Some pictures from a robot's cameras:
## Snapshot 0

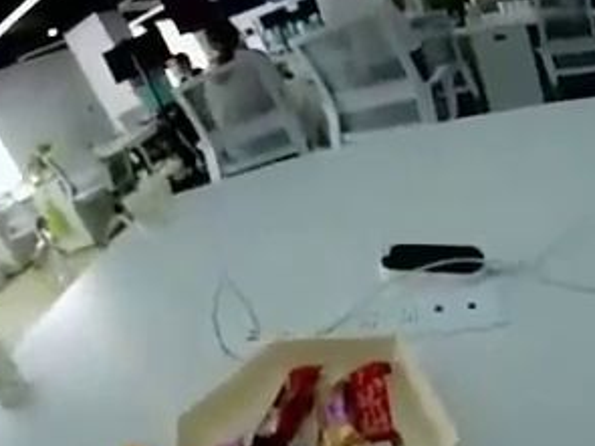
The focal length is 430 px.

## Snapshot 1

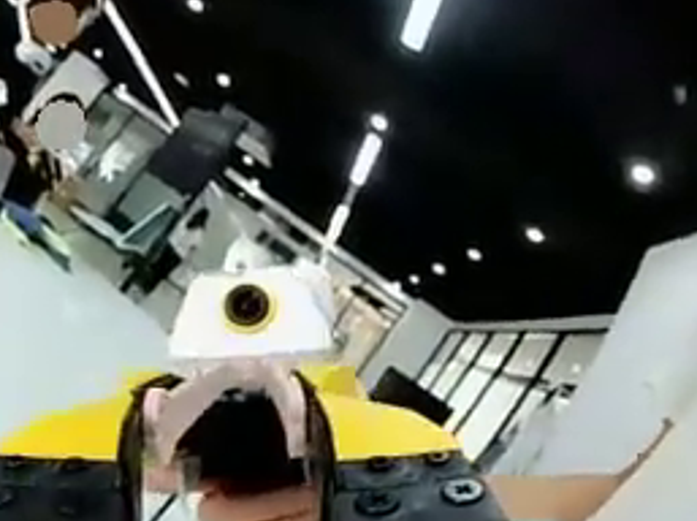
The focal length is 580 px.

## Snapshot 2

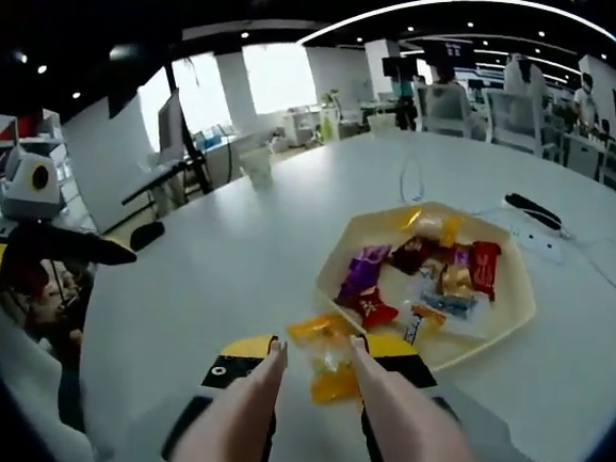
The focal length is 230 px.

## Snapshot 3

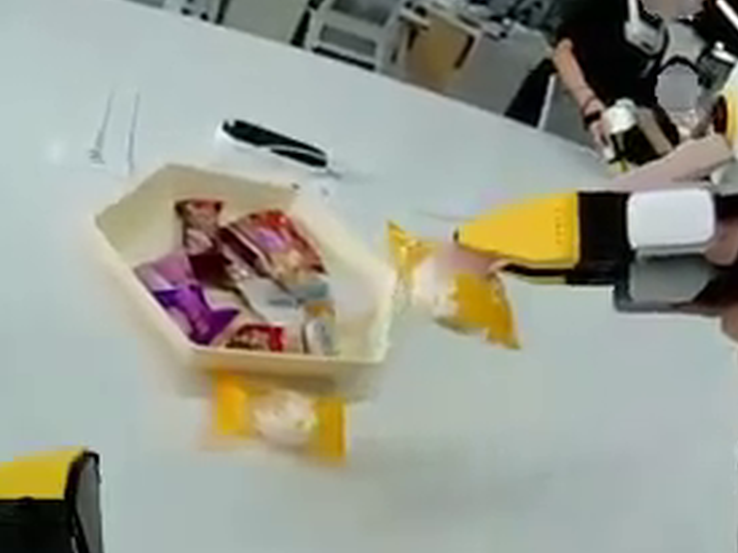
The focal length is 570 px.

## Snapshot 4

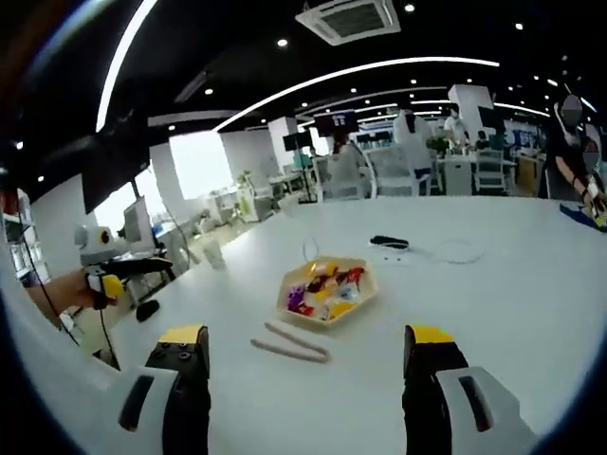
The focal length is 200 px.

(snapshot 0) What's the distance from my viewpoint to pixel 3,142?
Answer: 4.52 meters
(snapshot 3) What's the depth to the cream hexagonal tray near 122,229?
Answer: 0.35 meters
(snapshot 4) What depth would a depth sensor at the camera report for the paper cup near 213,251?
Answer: 0.66 meters
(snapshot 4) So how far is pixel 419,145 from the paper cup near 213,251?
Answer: 2.13 meters
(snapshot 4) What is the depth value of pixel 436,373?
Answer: 0.05 meters
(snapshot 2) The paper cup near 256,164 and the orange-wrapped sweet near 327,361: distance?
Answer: 0.47 meters
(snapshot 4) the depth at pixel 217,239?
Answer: 3.72 meters
